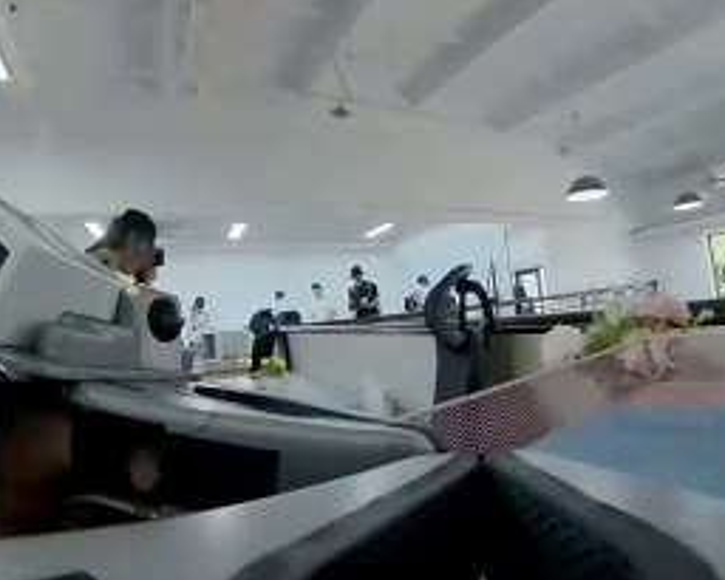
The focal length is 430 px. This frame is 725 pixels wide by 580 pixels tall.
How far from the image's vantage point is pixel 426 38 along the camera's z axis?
3821 millimetres

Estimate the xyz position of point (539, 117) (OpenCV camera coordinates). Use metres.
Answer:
(2.106, -2.136, 4.655)

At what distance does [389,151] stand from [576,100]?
2362 mm

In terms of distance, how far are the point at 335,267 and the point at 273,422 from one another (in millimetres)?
5313

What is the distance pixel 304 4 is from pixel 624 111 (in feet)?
12.988

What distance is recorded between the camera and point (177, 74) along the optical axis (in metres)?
3.850

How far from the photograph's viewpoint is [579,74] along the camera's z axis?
13.114ft

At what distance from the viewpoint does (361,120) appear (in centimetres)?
487.3

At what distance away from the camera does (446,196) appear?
513.3 cm

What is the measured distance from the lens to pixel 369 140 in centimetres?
494.2

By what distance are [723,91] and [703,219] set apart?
182.6 cm

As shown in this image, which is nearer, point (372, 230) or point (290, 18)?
point (290, 18)

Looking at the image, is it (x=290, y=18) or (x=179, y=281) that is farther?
(x=179, y=281)

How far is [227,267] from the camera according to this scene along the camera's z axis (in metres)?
5.281

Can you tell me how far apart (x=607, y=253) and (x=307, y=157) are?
13.280 ft

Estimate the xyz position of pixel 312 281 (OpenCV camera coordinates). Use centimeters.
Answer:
(-60.8, -10.1, 538.2)

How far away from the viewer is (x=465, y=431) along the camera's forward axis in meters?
0.248

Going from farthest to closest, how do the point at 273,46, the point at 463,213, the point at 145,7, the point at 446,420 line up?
the point at 463,213 → the point at 273,46 → the point at 145,7 → the point at 446,420

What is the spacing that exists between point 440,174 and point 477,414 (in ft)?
16.911

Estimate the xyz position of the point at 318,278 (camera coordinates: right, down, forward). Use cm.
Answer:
(-54.1, -13.6, 539.1)

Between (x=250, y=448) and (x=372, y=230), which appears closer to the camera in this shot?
(x=250, y=448)

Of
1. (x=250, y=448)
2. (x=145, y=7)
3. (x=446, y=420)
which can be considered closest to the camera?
(x=250, y=448)

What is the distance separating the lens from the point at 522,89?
4493 mm
